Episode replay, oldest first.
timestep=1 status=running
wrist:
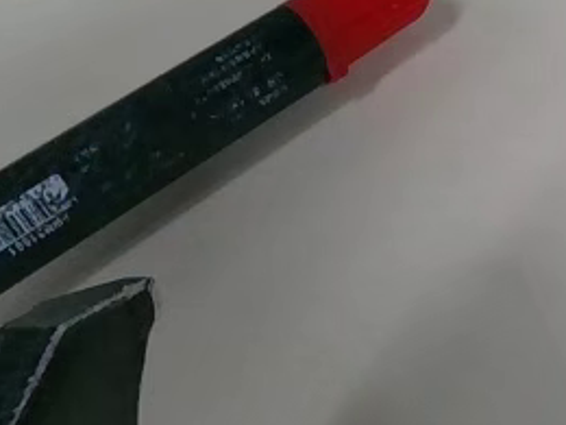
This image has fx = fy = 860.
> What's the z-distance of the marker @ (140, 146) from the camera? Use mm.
164
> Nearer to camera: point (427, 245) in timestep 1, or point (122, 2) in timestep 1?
point (427, 245) in timestep 1
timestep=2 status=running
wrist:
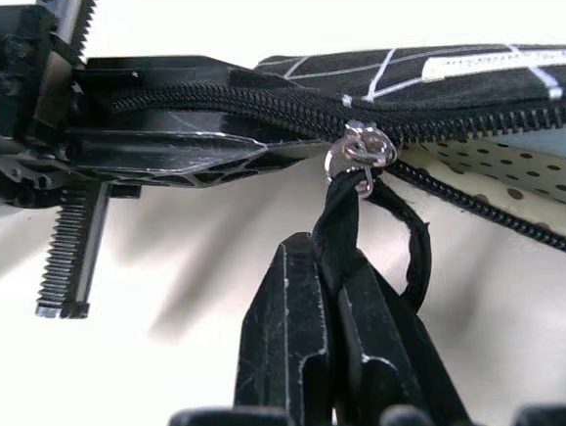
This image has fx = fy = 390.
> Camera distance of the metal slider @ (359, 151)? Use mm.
80
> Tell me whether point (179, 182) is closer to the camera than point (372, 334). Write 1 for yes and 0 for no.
0
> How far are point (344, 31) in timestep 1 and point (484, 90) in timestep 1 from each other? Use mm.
34
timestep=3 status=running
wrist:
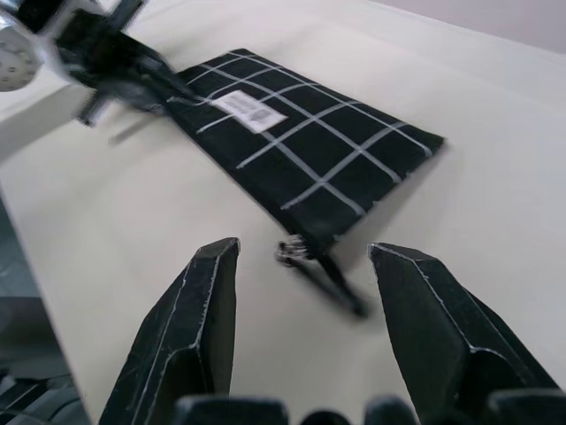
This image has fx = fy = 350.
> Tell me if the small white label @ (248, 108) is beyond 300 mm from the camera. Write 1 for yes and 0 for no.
0
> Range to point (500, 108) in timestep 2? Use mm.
71
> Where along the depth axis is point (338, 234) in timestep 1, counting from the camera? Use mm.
169
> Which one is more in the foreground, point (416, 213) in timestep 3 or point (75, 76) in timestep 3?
point (416, 213) in timestep 3
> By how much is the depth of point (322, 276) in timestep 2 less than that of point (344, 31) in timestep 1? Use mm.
107
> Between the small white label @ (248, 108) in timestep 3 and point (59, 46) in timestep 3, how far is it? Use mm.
135
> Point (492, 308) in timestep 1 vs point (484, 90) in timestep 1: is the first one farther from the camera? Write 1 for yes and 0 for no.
0
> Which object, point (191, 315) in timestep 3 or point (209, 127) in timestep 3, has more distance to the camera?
point (209, 127) in timestep 3
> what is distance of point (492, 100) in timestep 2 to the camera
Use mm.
71
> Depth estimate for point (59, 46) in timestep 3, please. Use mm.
237
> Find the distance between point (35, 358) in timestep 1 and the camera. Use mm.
75
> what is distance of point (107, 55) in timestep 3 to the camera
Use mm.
254
